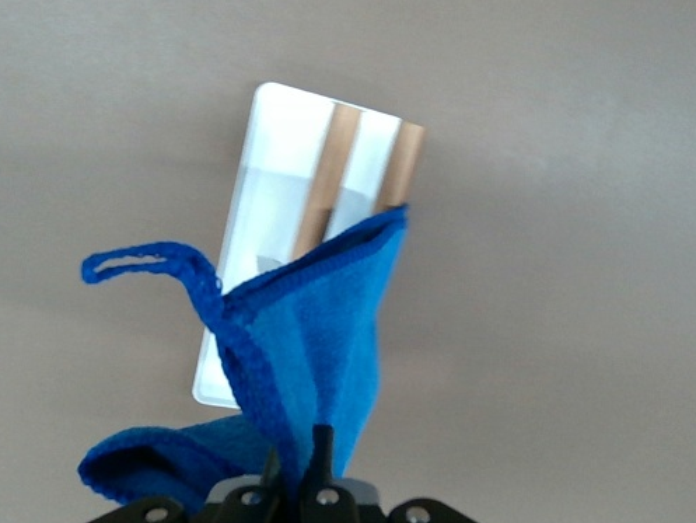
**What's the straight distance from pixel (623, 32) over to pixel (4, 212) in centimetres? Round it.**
44

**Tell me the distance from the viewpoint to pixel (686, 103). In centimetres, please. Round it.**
42

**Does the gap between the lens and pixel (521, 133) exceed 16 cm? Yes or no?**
yes

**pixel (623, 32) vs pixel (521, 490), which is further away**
pixel (521, 490)

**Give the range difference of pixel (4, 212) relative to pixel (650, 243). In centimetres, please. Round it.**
-11

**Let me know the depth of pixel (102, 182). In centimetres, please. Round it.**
35

